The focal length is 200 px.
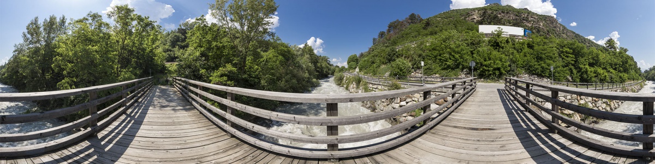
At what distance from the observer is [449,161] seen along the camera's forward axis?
97.1 inches

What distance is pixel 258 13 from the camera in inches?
611

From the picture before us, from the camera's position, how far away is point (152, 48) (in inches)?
977

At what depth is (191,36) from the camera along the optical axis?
16.8 meters

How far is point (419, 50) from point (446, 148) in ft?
91.0

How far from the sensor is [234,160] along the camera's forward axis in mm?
2504

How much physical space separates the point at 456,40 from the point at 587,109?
28527mm

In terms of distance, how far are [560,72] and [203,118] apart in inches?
1354

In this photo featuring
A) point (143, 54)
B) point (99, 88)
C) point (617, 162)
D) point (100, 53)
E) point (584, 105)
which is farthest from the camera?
point (143, 54)

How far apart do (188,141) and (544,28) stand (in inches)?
3732

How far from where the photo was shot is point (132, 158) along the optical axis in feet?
8.57

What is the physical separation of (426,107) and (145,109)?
7.44m

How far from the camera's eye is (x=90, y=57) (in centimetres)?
1434

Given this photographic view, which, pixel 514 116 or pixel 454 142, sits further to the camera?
pixel 514 116

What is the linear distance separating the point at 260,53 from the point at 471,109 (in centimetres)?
1587

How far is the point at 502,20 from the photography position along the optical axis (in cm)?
6359

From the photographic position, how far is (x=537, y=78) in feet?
74.3

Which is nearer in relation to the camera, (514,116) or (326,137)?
(326,137)

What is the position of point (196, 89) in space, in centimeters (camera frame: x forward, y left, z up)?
(573, 376, -23)

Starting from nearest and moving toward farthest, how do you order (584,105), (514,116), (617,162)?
(617,162) < (514,116) < (584,105)

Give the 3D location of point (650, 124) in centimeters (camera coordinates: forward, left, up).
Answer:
(235, -380, -50)

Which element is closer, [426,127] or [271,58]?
[426,127]

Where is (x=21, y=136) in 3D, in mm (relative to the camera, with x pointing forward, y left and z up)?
(2557, 3909, -693)
